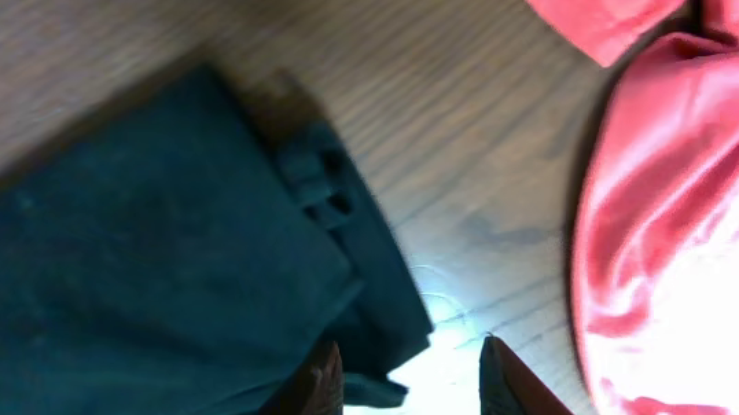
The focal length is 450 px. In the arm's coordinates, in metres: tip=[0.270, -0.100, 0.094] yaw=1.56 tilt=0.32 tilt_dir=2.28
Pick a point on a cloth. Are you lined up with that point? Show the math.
Cloth: at (187, 254)
Where the gripper would land: (350, 242)
Offset right in the picture ≈ -0.066 m
Offset up in the picture ≈ -0.002 m
Picture right, in the arm's axes = (cos(yaw), sin(yaw)) = (cos(1.56), sin(1.56)) = (0.011, 1.000)
Picture up, in the arm's axes = (-sin(yaw), cos(yaw)) = (-1.000, 0.011)
Move = offset right × picture right + offset up × picture up = -0.066 × (0.011, 1.000) + (-0.002) × (-1.000, 0.011) = (0.001, -0.066) m
Goal = tip + move = (0.270, -0.100) + (0.001, -0.066) = (0.271, -0.166) m
Distance to move = √(0.001² + (-0.066)²) = 0.066 m
Lined up (within 0.02 m)? 0.066 ≥ 0.02, so no
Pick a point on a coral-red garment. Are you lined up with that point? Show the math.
Coral-red garment: at (712, 285)
Where the gripper would land: (350, 242)
Offset right in the picture ≈ 0.202 m
Offset up in the picture ≈ -0.039 m
Picture right, in the arm's axes = (cos(yaw), sin(yaw)) = (cos(1.56), sin(1.56)) = (0.011, 1.000)
Picture up, in the arm's axes = (-sin(yaw), cos(yaw)) = (-1.000, 0.011)
Move = offset right × picture right + offset up × picture up = 0.202 × (0.011, 1.000) + (-0.039) × (-1.000, 0.011) = (0.041, 0.202) m
Goal = tip + move = (0.270, -0.100) + (0.041, 0.202) = (0.311, 0.102) m
Distance to move = √(0.041² + 0.202²) = 0.206 m
Lined up (within 0.02 m)? 0.206 ≥ 0.02, so no
